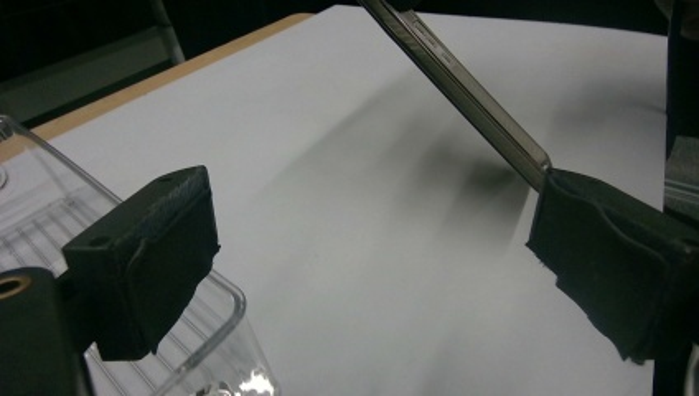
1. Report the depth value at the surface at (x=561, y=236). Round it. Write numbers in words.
Eight centimetres.
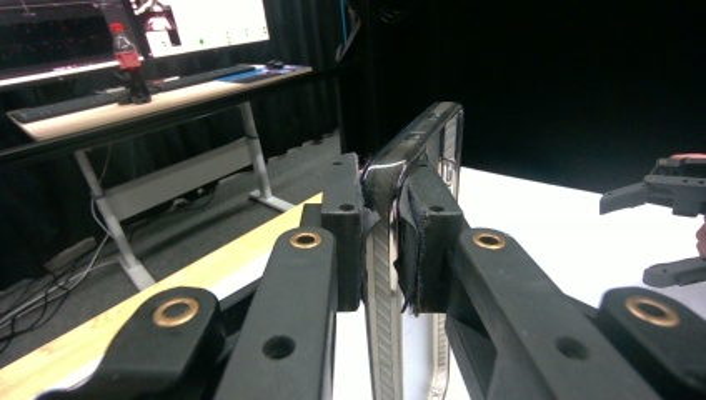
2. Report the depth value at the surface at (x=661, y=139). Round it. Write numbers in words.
Eighty-eight centimetres.
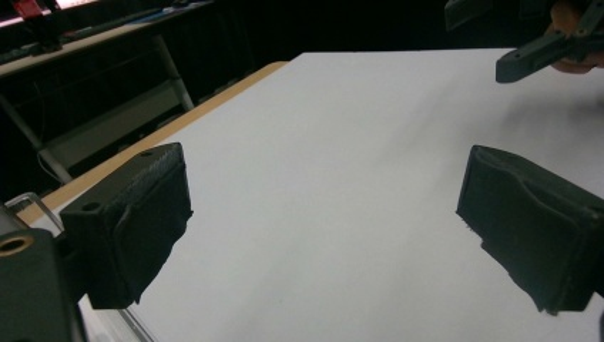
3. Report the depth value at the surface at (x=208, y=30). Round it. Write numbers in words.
Two hundred twenty-nine centimetres.
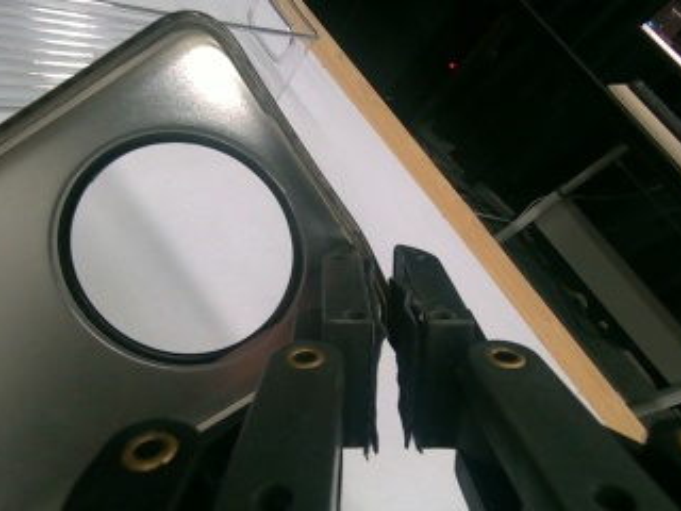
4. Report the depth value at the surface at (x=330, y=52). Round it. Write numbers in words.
Fifty-four centimetres.
